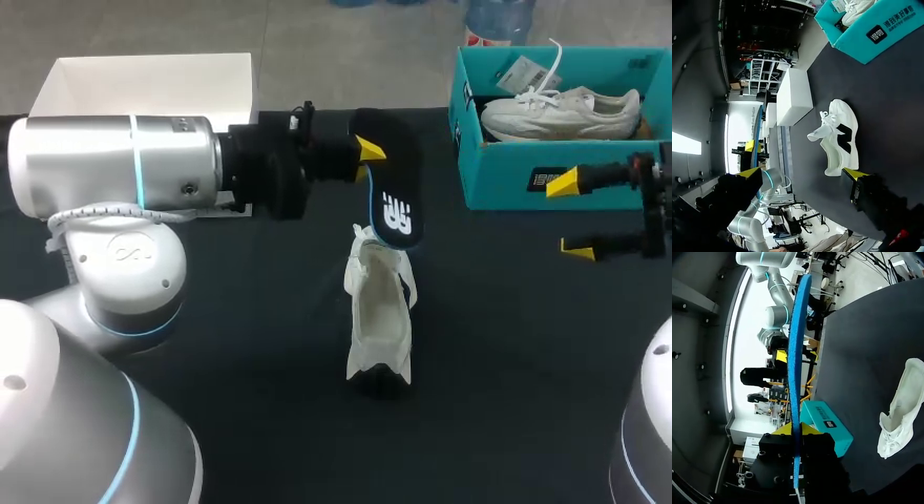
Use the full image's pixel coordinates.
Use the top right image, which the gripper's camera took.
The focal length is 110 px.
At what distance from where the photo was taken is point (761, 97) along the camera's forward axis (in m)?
4.40

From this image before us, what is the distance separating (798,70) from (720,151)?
4716mm

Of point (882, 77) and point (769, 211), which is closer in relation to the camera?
point (882, 77)

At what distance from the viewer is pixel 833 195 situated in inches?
17.65

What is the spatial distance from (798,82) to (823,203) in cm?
75.4

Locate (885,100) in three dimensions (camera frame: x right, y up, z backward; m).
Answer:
(0.260, 0.077, -0.245)

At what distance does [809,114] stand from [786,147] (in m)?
0.61

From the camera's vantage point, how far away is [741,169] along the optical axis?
1.056 ft

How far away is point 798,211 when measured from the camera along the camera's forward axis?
2.79 meters

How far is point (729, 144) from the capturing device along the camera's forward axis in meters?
3.98

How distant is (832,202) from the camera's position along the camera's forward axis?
1.467 feet

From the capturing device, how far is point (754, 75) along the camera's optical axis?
345.2 cm

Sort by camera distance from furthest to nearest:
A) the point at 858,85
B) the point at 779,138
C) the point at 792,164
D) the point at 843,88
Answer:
1. the point at 779,138
2. the point at 792,164
3. the point at 843,88
4. the point at 858,85

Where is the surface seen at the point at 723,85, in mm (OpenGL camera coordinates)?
(-3249, 1792, -3783)

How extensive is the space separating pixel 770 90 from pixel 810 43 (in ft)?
9.76

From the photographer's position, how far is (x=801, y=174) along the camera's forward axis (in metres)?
0.80

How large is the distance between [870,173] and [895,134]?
0.507 ft

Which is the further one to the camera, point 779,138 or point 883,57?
point 779,138

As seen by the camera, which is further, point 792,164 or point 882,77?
point 792,164

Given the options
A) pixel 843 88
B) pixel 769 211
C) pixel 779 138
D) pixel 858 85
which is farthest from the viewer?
pixel 769 211

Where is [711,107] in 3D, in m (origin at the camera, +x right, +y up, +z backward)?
(-3.949, 0.855, -3.855)

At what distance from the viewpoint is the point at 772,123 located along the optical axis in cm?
177.8

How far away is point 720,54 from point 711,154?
390.7cm
